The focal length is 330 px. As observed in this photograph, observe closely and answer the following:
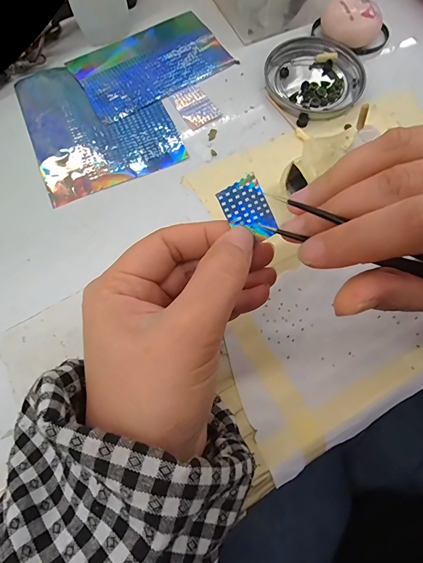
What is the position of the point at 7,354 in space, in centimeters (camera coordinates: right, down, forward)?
(-12.7, 4.6, 20.3)

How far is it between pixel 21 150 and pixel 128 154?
0.08m

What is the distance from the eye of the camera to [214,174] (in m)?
0.24

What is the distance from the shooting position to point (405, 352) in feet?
0.67

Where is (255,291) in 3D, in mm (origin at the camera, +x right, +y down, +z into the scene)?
(21, 5, 161)

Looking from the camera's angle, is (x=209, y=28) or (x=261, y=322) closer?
(x=261, y=322)

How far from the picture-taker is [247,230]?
14.9cm

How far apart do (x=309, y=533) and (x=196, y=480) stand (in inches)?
9.42

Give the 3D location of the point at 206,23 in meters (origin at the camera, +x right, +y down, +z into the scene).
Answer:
(-0.004, -0.229, 0.293)

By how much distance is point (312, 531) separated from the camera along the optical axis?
0.901 ft

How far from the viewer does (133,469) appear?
10.0cm

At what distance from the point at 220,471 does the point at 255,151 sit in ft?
0.72

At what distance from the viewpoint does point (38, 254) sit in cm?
22.5

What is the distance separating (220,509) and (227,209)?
12.2 centimetres

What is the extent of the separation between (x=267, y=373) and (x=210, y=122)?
194 mm

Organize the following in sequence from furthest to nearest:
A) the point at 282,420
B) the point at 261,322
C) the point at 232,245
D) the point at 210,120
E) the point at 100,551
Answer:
1. the point at 210,120
2. the point at 261,322
3. the point at 282,420
4. the point at 232,245
5. the point at 100,551

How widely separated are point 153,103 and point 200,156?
63mm

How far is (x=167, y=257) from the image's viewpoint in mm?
153

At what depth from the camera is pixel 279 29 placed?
0.29 m

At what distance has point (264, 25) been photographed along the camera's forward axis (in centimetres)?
28.1

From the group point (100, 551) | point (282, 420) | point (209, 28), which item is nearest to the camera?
point (100, 551)

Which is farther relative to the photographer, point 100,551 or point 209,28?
point 209,28
